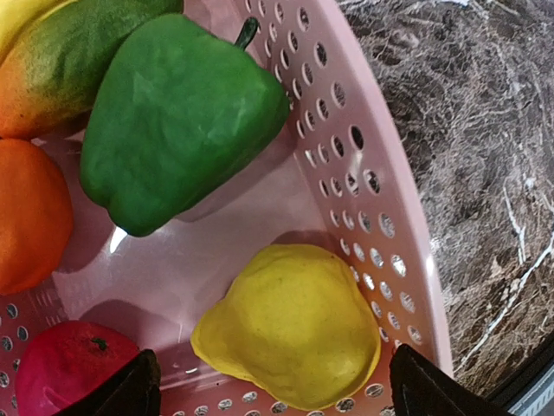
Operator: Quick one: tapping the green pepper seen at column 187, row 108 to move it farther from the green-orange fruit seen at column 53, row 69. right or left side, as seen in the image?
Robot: left
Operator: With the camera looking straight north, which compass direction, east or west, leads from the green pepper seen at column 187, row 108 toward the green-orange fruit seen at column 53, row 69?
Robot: west
